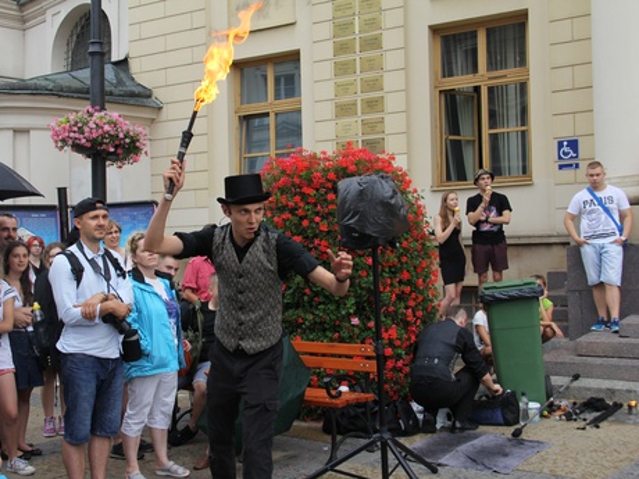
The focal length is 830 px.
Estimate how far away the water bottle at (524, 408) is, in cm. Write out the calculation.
Opposite edges: (523, 392), (524, 422)
True size ~ 27.5 cm
Apparent size = sqrt((524 - 523)**2 + (422 - 392)**2) = 30 px
Depth = focal length * true size / apparent size = 830 * 27.5 / 30 = 760.8 cm
